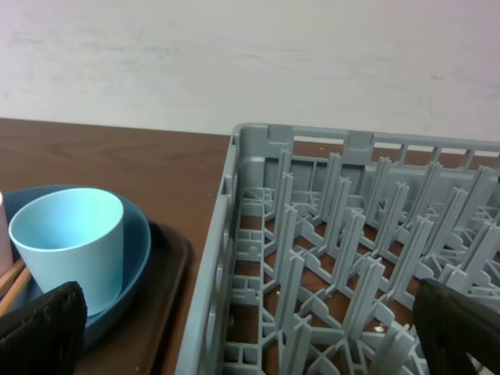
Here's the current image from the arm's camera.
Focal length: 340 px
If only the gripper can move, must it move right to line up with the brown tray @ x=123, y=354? no
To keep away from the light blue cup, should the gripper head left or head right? right
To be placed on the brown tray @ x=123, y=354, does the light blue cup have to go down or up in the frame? down
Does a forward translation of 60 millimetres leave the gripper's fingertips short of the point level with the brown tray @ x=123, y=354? yes
